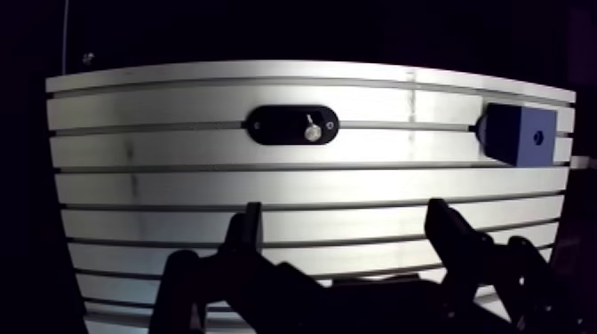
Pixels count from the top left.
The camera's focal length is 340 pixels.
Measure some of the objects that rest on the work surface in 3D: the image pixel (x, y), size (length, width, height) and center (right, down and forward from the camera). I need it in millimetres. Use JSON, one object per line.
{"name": "blue box", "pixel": [521, 136], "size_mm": [96, 74, 72], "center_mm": [288, -45, 388]}

